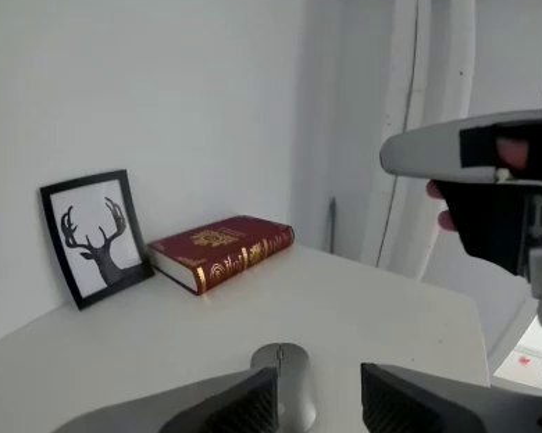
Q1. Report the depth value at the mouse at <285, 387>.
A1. about 15 centimetres

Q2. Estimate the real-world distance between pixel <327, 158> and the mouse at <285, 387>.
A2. about 92 centimetres

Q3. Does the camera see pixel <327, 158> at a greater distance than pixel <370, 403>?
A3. yes

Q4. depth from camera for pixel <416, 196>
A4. about 60 centimetres

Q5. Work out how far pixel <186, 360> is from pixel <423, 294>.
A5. about 38 centimetres

